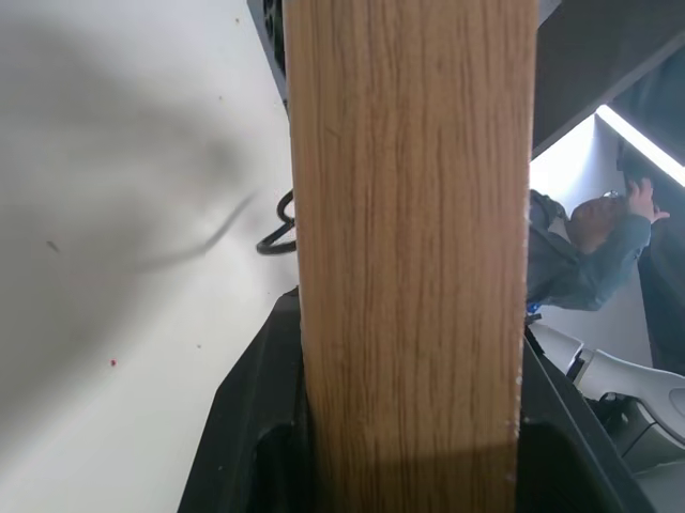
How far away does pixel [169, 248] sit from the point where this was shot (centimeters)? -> Roughly 24.2cm from the viewpoint.
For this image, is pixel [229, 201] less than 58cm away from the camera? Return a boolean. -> true
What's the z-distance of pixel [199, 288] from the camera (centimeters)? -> Somewhere near 25.9cm.
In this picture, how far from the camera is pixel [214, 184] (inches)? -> It's roughly 12.3in from the lens.
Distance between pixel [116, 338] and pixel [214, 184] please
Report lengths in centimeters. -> Best guess: 15.8cm.
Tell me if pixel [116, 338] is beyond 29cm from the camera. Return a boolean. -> false
